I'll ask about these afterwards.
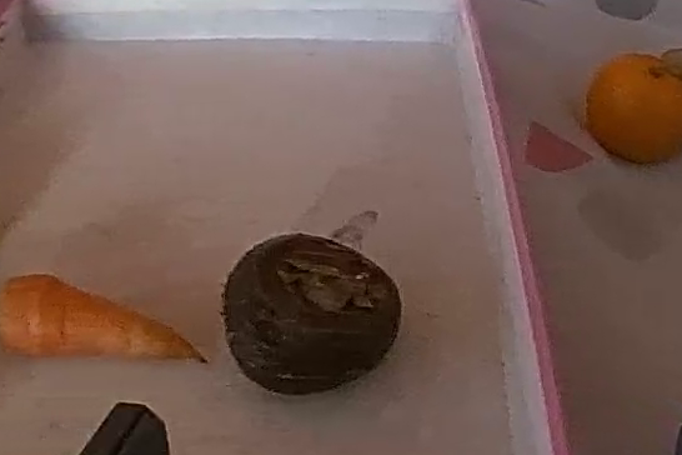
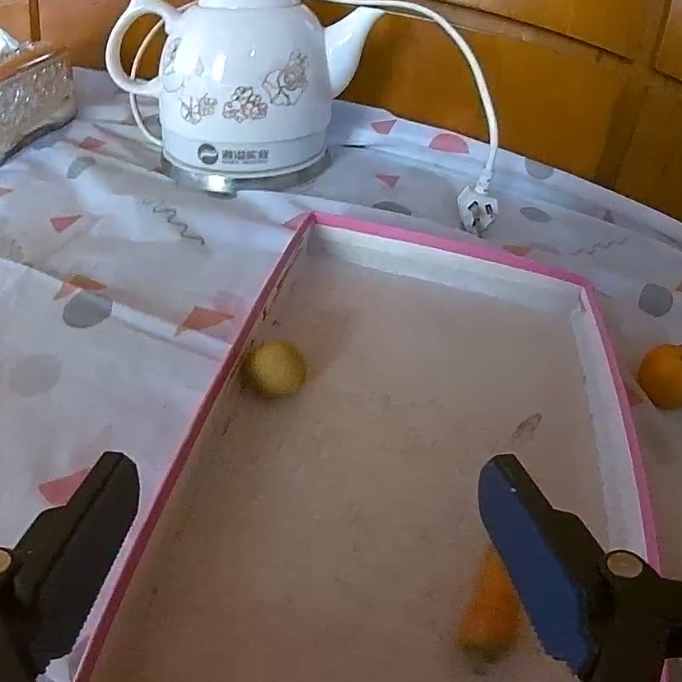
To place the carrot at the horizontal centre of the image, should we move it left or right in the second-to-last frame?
right
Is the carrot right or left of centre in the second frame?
right
